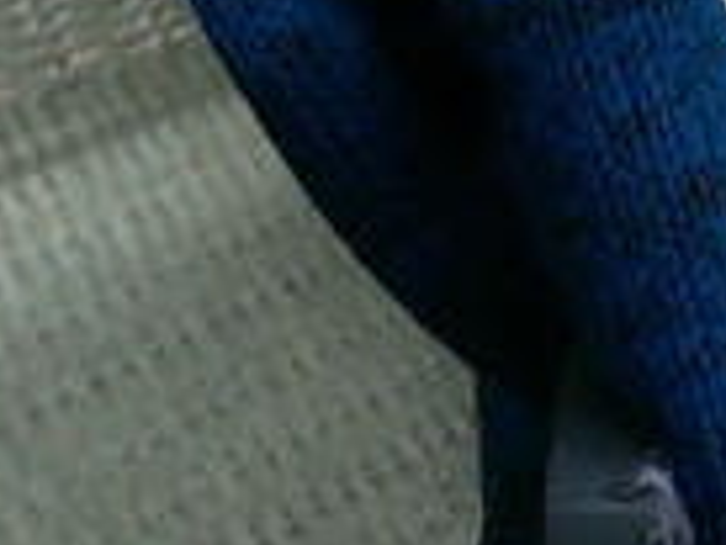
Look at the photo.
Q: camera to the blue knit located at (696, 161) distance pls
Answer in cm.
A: 7.9 cm
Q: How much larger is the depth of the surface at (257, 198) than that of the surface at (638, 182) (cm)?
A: 35.8 cm
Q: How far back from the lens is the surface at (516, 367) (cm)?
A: 10.7 cm
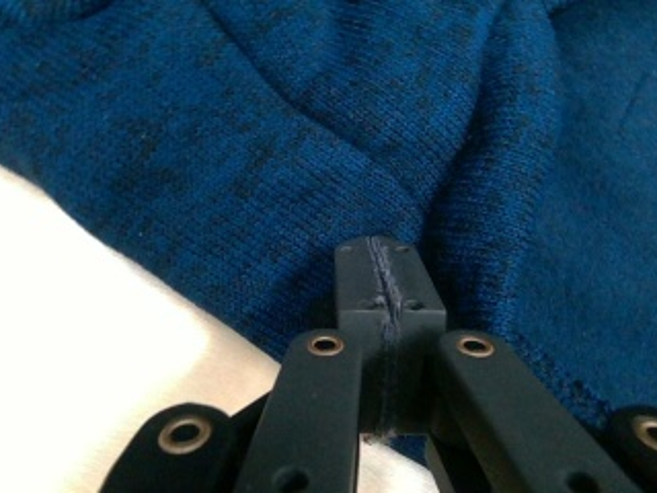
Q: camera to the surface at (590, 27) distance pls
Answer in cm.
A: 16.2 cm
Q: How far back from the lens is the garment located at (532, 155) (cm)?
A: 11.8 cm
